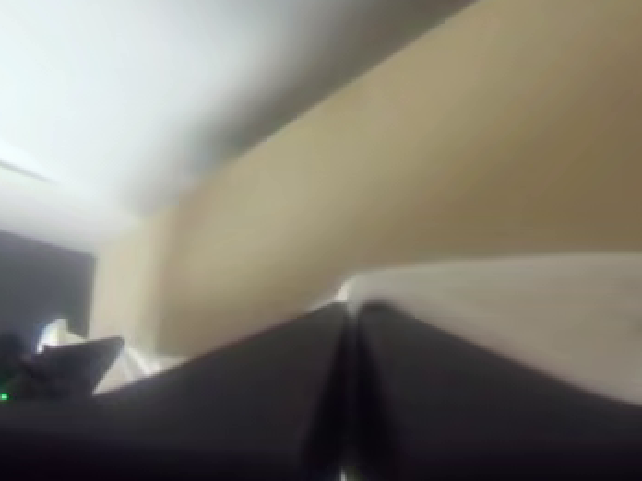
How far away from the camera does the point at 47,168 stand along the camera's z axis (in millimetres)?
1141

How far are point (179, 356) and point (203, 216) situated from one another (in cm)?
13.1

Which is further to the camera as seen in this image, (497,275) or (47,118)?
(47,118)

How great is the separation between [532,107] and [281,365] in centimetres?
24.9

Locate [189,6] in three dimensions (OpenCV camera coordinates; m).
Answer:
(-0.146, -0.250, 0.644)

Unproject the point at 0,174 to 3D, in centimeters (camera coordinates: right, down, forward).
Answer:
(-67.0, -11.9, 120.1)

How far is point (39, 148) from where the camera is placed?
105.0 cm

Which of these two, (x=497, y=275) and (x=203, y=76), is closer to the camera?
(x=497, y=275)

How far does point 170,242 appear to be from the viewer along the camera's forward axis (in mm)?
635

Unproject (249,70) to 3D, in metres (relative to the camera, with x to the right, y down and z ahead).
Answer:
(-0.090, -0.210, 0.769)

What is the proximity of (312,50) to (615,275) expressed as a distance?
22.18 inches

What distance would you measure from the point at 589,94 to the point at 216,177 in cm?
38.6

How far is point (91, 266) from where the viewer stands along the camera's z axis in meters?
1.81

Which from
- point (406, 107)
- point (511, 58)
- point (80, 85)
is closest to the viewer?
point (511, 58)

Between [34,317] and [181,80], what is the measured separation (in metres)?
1.19

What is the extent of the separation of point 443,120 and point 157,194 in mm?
972

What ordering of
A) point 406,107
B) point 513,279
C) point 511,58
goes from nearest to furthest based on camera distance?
point 513,279
point 511,58
point 406,107

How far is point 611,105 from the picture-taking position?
245 millimetres

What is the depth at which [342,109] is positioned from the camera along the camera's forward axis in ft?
1.38

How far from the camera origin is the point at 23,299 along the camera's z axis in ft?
5.54

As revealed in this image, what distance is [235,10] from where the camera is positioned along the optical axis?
647 mm

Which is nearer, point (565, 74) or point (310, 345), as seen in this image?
point (310, 345)

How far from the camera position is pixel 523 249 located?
27.2cm
